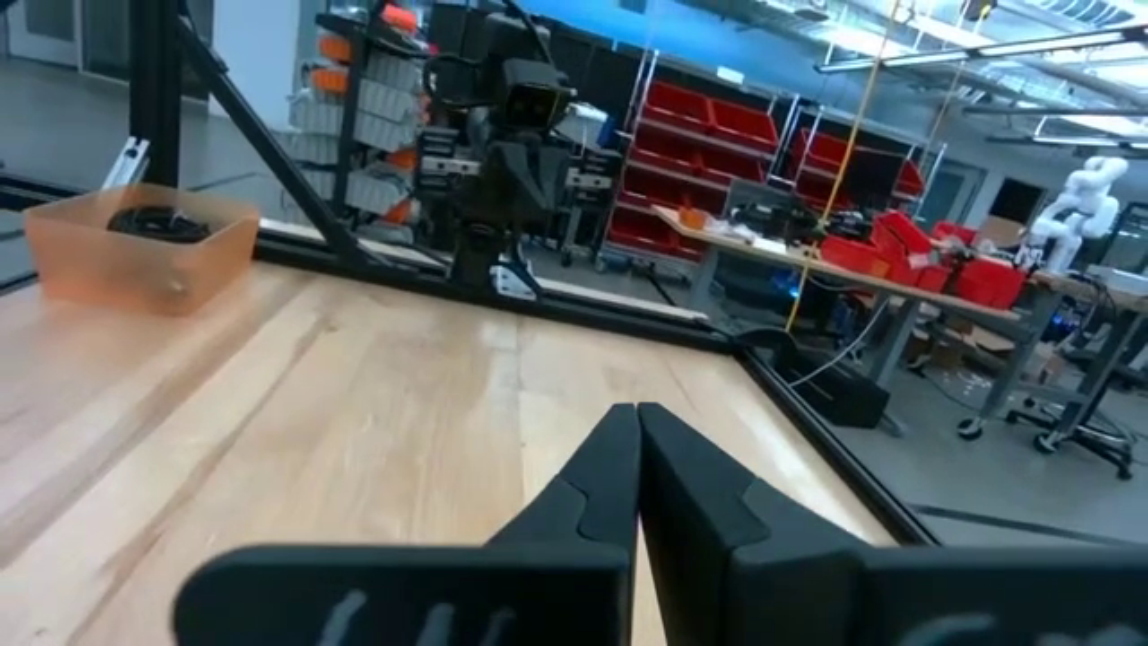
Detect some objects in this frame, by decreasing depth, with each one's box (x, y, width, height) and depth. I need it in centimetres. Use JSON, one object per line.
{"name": "red storage bin", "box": [795, 176, 59, 34], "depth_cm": 457.2}
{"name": "red storage bin", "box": [793, 127, 54, 45], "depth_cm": 451.6}
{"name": "red storage bin", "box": [893, 160, 31, 37], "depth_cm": 443.9}
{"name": "red storage bin", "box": [676, 185, 50, 29], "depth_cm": 442.7}
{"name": "red storage bin", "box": [700, 149, 64, 36], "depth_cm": 434.2}
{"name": "red storage bin", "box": [710, 99, 68, 54], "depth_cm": 432.8}
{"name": "red storage bin", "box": [642, 83, 70, 50], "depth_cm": 420.2}
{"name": "red storage bin", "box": [931, 223, 47, 23], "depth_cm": 360.7}
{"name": "red storage bin", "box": [956, 258, 70, 51], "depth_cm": 269.8}
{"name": "red storage bin", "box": [872, 212, 61, 43], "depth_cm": 269.6}
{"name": "red storage bin", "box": [915, 266, 36, 26], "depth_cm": 265.1}
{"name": "red storage bin", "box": [820, 235, 70, 43], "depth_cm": 260.9}
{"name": "wooden workbench", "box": [651, 206, 368, 113], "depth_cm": 251.7}
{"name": "translucent orange plastic bin", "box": [25, 185, 233, 131], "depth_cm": 45.8}
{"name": "wooden workbench", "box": [0, 264, 890, 382], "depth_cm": 33.1}

